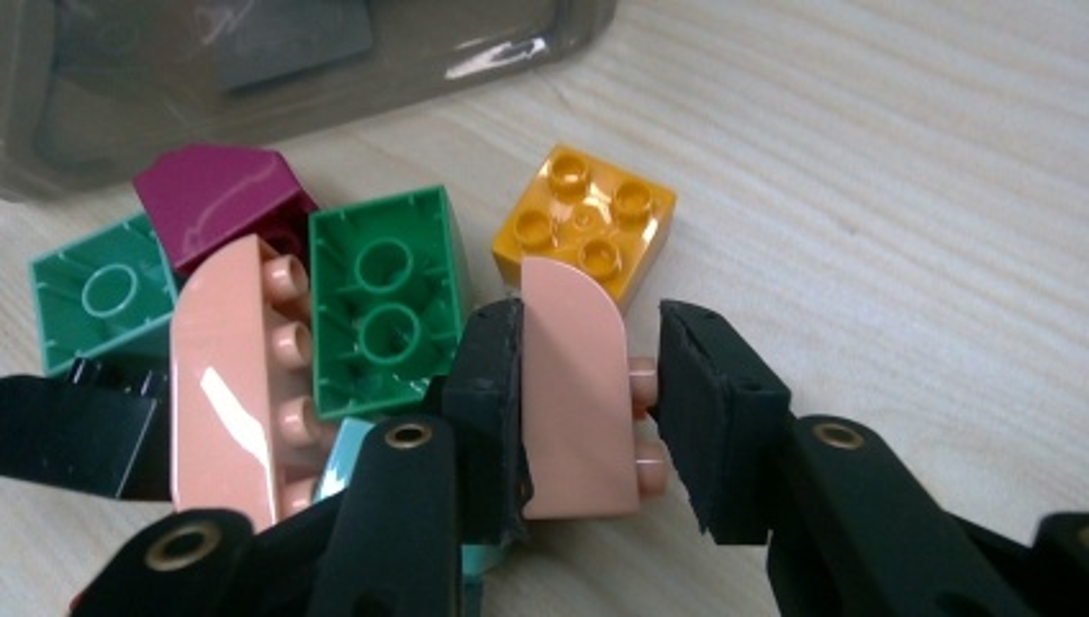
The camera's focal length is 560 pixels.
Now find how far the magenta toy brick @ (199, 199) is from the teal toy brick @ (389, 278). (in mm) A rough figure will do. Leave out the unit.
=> 44
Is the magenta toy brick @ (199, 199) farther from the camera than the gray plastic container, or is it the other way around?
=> gray plastic container
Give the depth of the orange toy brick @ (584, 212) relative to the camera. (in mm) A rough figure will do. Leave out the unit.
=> 127
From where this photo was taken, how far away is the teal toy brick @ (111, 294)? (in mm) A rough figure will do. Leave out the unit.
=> 132
